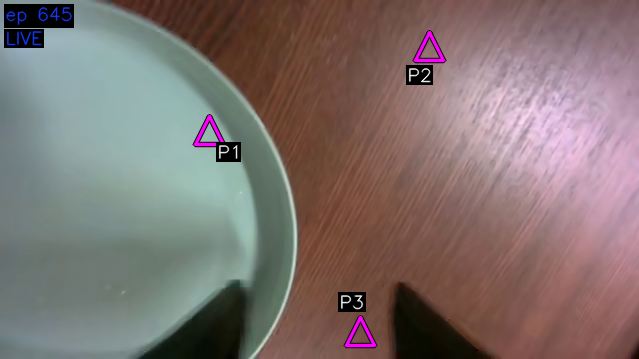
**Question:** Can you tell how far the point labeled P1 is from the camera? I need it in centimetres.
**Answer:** 15.5

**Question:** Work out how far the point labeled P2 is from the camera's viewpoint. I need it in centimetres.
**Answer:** 15.9

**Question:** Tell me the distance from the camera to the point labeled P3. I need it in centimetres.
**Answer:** 18.8

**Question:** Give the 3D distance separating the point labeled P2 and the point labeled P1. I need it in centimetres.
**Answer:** 11.4

